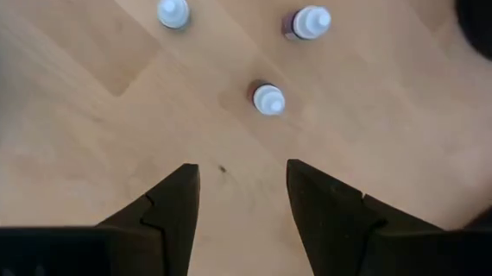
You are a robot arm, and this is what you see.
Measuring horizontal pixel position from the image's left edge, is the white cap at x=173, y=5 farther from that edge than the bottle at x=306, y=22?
no

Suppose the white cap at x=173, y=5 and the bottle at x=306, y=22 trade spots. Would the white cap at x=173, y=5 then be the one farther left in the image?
no

